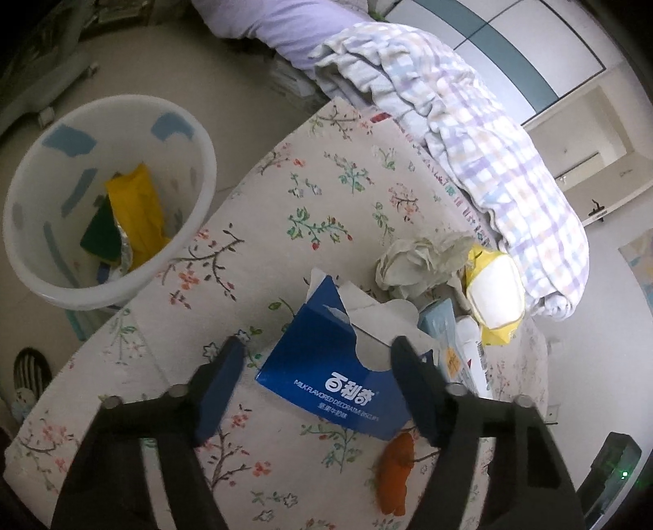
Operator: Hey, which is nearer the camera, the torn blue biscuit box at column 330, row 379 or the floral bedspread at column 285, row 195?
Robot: The torn blue biscuit box
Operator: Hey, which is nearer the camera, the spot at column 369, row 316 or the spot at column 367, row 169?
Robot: The spot at column 369, row 316
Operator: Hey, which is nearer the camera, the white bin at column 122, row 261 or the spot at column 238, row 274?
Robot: The spot at column 238, row 274
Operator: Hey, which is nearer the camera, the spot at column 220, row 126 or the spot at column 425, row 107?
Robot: The spot at column 425, row 107
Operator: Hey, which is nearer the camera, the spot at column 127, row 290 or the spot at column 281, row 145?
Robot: The spot at column 127, row 290
